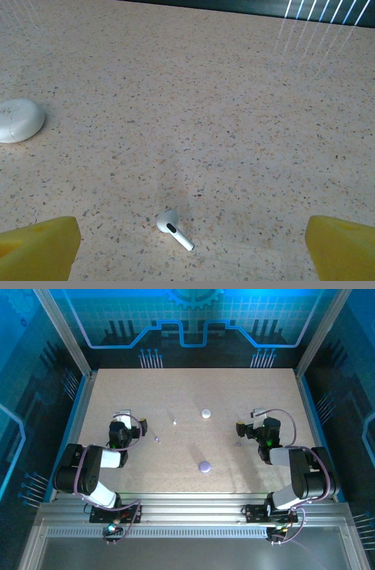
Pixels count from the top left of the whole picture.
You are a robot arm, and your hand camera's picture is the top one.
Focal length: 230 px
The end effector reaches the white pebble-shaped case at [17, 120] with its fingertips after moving 15 cm left, 0 cm up and 12 cm forward.
